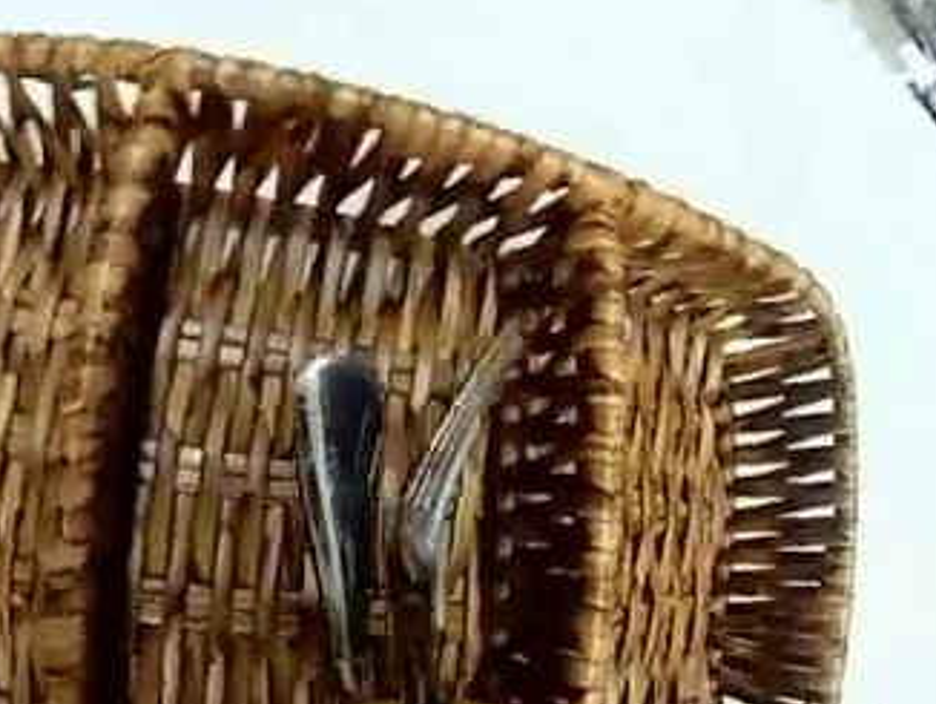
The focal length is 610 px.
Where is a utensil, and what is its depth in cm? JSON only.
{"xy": [337, 392], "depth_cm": 11.6}
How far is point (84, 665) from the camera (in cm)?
7.4
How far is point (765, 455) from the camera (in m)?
0.153
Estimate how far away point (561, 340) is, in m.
0.115
